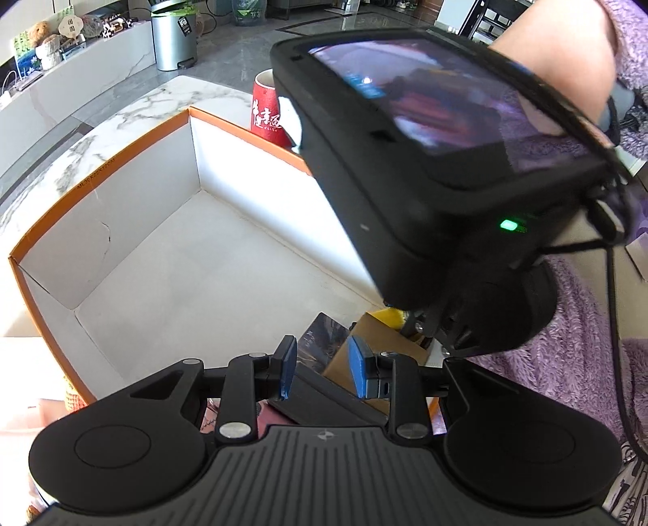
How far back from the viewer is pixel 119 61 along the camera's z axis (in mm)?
890

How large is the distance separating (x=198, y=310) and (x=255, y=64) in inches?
53.31

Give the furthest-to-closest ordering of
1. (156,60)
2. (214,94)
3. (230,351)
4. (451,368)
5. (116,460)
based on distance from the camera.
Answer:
(156,60), (214,94), (230,351), (451,368), (116,460)

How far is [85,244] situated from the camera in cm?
19.1

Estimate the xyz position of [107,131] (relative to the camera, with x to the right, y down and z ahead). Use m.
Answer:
(-0.316, -0.192, 0.315)

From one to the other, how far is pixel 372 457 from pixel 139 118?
0.47 m

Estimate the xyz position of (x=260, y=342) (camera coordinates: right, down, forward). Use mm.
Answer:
(-51, 62, 223)

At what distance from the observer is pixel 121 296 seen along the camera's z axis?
0.22 meters

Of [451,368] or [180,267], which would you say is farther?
[180,267]

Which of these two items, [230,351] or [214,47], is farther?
[214,47]

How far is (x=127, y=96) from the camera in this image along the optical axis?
0.94m

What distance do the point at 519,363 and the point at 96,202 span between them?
369 millimetres

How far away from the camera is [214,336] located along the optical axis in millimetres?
219

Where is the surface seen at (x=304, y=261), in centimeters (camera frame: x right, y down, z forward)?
(-1.8, -0.1, 26.5)

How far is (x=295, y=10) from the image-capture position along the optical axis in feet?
5.14

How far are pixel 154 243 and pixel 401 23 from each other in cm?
298.5

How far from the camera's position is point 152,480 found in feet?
0.12

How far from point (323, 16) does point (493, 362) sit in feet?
8.10

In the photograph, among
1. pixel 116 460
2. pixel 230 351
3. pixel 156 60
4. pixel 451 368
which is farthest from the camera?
pixel 156 60

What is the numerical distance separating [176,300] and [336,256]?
0.460 feet

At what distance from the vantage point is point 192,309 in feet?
0.74

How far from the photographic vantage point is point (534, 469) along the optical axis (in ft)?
0.12

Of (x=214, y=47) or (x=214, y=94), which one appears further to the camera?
(x=214, y=47)
